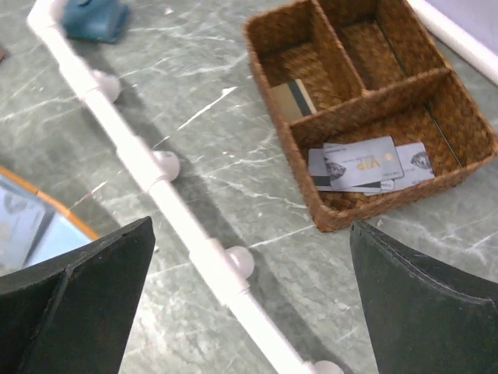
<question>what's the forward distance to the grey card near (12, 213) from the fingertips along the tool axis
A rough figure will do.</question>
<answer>Approx. 13cm</answer>
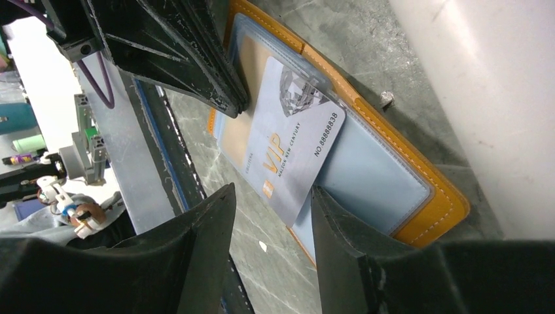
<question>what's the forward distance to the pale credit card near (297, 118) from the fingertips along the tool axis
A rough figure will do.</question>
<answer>Approx. 2cm</answer>
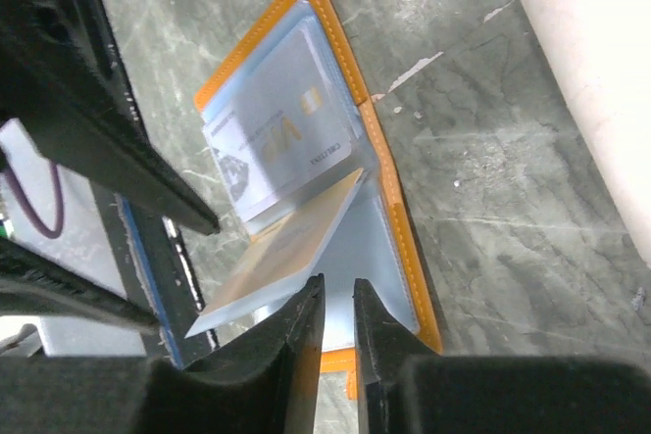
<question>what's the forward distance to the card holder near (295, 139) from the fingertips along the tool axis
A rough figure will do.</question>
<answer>Approx. 7cm</answer>
